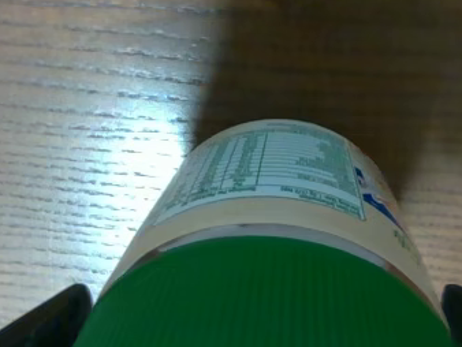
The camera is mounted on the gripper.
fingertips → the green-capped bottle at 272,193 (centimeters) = 3.4
